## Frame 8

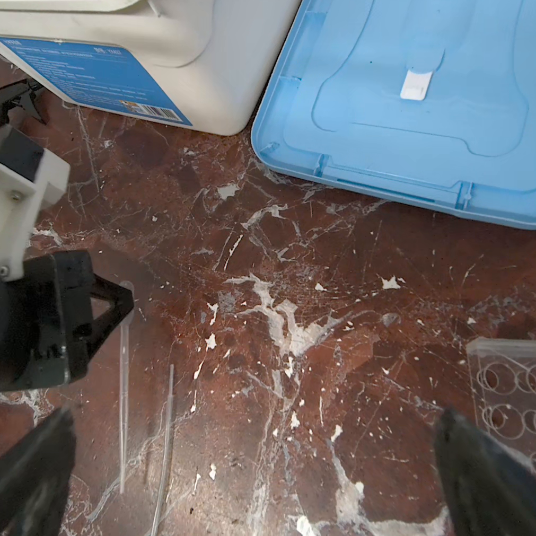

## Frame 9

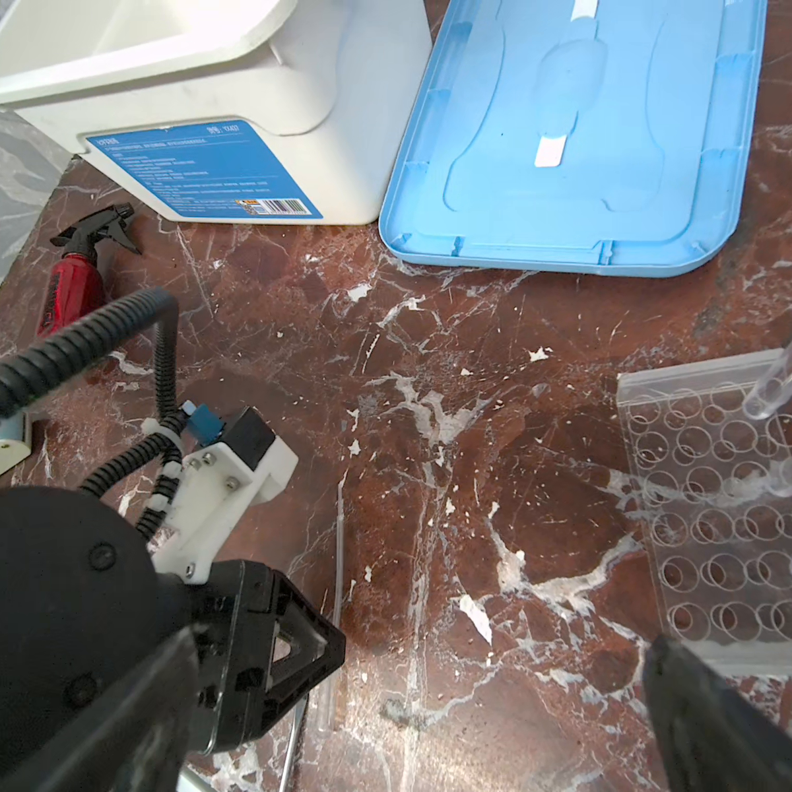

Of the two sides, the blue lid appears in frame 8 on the right.
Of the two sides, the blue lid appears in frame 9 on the right.
